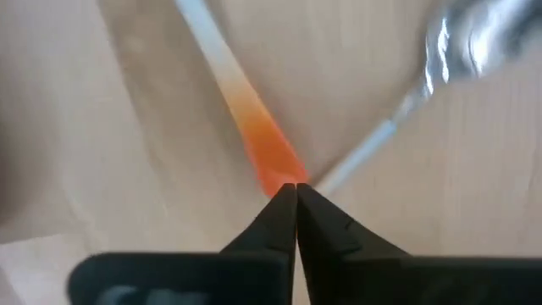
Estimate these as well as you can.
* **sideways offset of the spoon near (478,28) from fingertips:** 8 centimetres to the right.
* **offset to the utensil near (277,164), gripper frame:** 1 centimetre to the left, 1 centimetre up, 2 centimetres forward.
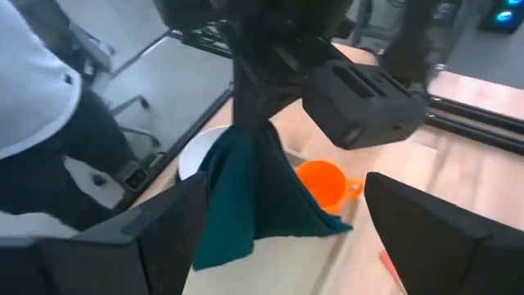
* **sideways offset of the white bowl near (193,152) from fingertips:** 14 centimetres to the left.
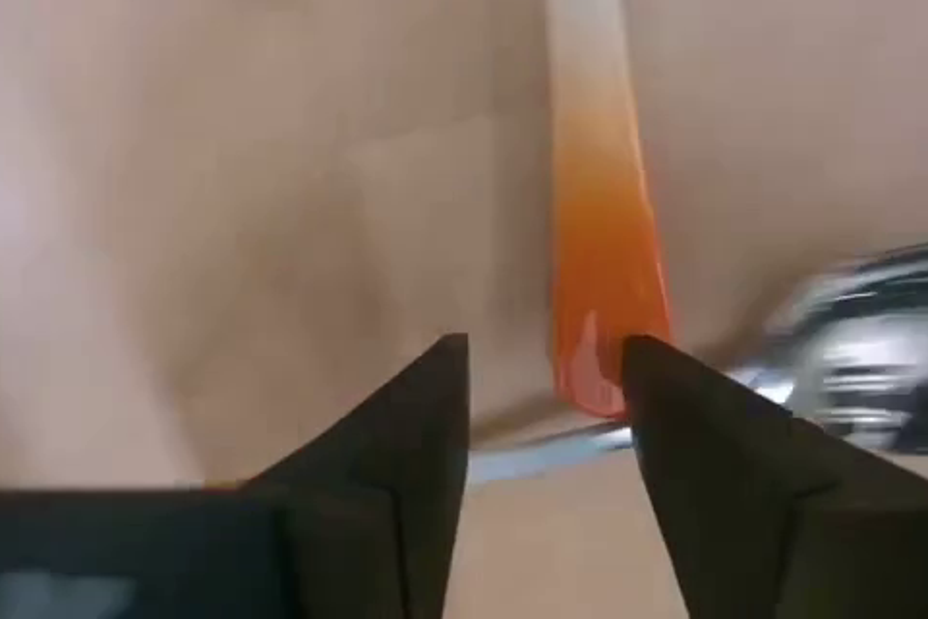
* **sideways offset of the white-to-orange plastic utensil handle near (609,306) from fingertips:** 1 centimetre to the right.
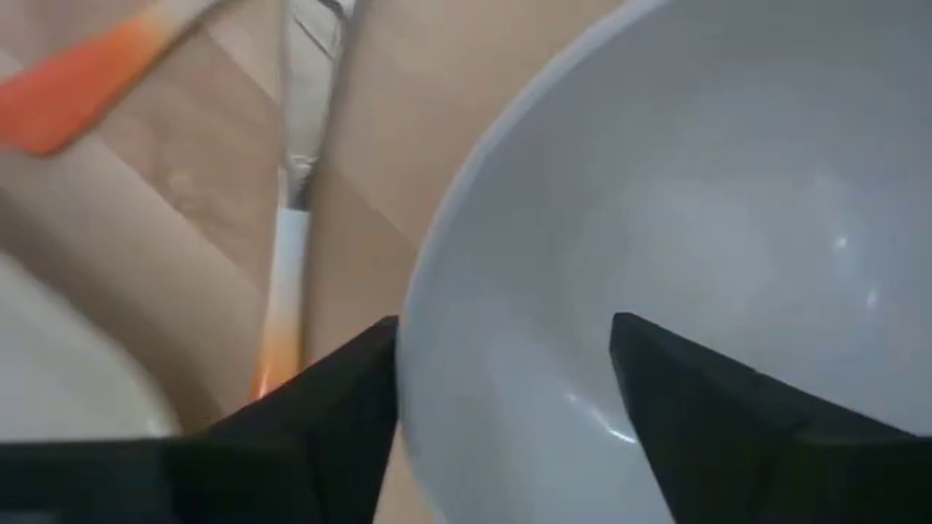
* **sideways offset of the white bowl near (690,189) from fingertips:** 6 centimetres to the right.
